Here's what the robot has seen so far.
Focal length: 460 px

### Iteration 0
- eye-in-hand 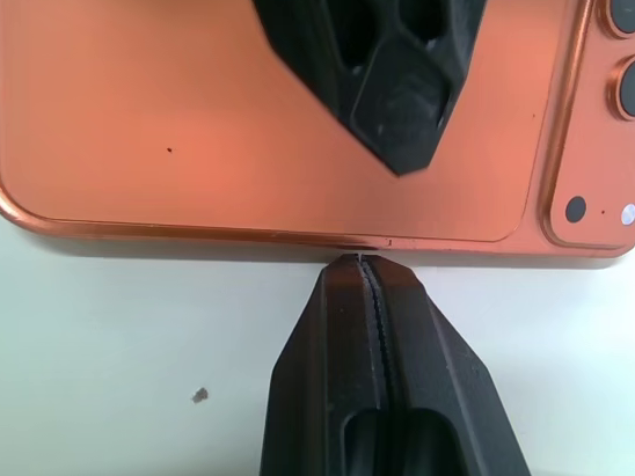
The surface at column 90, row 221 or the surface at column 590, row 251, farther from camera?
The surface at column 590, row 251.


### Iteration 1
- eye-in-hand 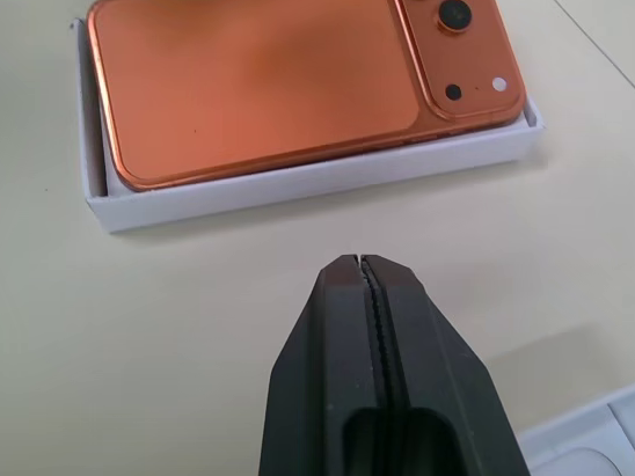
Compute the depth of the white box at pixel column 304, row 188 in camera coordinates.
0.176 m.

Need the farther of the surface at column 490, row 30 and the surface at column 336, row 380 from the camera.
The surface at column 490, row 30.

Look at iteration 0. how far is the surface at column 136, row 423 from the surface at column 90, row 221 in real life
0.042 m.

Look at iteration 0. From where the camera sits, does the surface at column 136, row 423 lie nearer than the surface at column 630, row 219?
Yes.

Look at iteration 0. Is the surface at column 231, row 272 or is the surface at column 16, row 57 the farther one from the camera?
The surface at column 231, row 272.

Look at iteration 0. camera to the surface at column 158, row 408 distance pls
0.093 m.

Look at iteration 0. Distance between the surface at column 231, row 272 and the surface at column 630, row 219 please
0.109 m.

